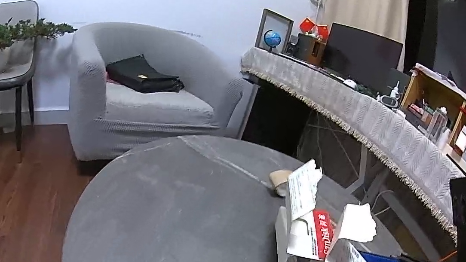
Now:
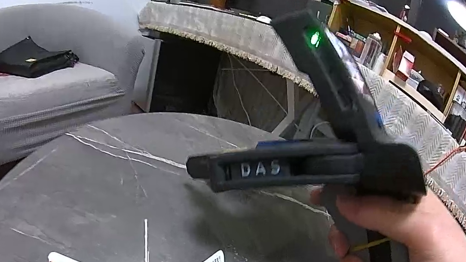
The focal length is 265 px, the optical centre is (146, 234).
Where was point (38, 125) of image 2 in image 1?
[138, 134]
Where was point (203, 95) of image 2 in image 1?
[288, 147]
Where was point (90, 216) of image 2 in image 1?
[190, 185]
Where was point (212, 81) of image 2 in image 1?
[298, 135]
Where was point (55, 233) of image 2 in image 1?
[166, 186]
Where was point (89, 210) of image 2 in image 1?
[189, 181]
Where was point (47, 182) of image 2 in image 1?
[163, 160]
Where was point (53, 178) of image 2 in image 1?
[168, 159]
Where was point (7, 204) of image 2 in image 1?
[135, 164]
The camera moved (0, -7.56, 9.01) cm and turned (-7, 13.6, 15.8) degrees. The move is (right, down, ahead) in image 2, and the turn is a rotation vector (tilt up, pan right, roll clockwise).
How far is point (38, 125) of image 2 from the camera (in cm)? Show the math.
In image 1: (138, 134)
Lens distortion: too large to triangulate
Depth ≈ 81.1 cm
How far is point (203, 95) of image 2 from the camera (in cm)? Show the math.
In image 1: (288, 147)
Lens distortion: too large to triangulate
Depth ≈ 151.4 cm
